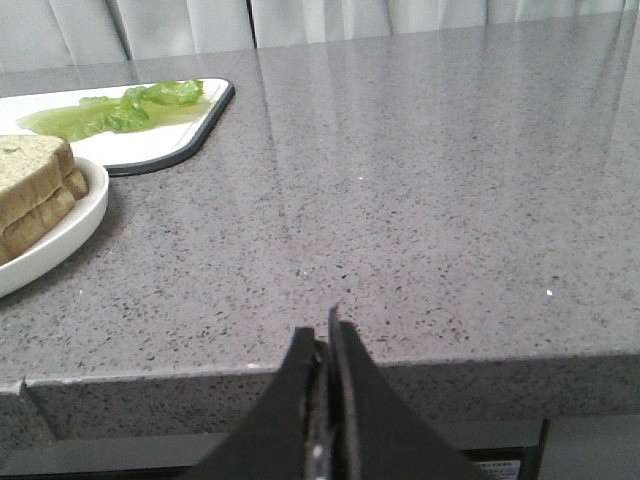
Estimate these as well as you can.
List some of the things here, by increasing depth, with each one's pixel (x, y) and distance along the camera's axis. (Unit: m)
1. white plate: [66, 237], 0.266 m
2. brown bread sandwich: [41, 182], 0.295 m
3. white plate: [126, 153], 0.398 m
4. green lettuce: [140, 108], 0.444 m

